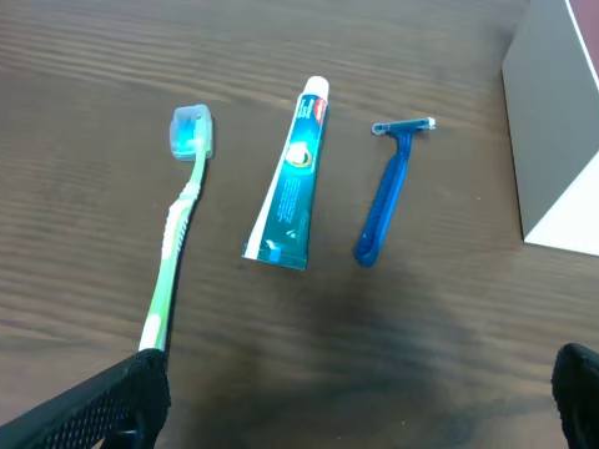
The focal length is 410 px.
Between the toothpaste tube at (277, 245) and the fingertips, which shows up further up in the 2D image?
In the 2D image, the toothpaste tube at (277, 245) appears further up.
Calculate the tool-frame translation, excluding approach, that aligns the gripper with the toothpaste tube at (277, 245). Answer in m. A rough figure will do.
You'd move 0.04 meters left and 0.03 meters down.
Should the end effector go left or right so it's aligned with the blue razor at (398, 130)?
Pretty sure it's right.
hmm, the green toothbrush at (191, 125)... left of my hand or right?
Pretty sure it's left.
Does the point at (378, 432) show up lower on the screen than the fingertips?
Yes.
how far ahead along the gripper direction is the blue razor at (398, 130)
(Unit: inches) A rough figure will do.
9 inches ahead.
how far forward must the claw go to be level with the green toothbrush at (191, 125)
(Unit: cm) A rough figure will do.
19 centimeters from the fingertips.
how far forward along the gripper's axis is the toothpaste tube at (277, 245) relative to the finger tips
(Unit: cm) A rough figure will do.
Roughly 12 centimeters ahead of the tips.
